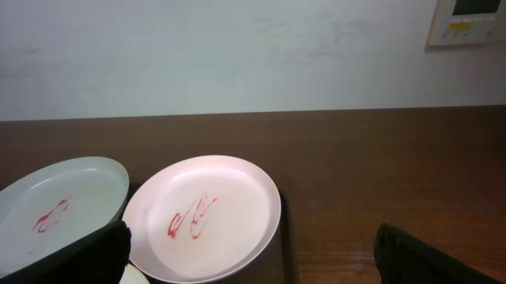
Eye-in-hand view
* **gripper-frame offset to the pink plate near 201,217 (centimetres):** 6.3 to the left, 14.8 down, 17.8 forward
